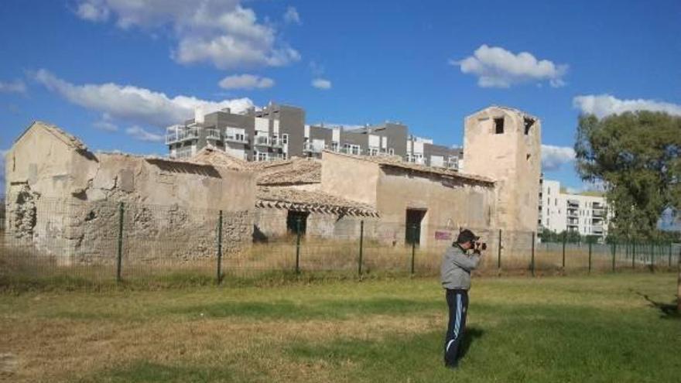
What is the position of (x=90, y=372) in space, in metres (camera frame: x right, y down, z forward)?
(-2.84, 2.05, 7.50)

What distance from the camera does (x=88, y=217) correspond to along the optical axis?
1881 cm

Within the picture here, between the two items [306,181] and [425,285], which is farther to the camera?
[306,181]

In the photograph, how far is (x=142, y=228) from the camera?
20062 mm

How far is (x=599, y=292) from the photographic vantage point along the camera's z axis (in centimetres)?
1997

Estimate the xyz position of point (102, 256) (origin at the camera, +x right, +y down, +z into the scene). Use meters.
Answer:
(-6.82, 1.86, 18.98)

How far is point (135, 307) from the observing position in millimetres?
13141

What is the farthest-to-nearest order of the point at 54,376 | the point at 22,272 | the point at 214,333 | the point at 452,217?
the point at 452,217, the point at 22,272, the point at 214,333, the point at 54,376

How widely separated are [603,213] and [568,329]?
123 feet

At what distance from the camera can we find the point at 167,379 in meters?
7.30

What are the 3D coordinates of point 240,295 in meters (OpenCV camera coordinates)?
(-2.44, 2.52, 16.11)

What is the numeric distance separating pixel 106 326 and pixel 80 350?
2.11m

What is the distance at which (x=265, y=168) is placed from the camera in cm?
3675

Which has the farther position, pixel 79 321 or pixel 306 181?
pixel 306 181

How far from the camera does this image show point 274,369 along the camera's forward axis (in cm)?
802

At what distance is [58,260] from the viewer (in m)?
17.9

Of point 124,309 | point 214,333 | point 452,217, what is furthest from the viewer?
point 452,217

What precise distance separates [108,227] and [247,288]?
15.5 feet

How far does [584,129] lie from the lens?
44156mm

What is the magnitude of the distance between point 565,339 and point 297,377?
4.89 m

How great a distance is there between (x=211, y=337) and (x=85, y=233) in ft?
33.8

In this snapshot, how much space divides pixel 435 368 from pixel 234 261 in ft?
38.4

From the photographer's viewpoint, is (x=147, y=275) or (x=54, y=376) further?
(x=147, y=275)
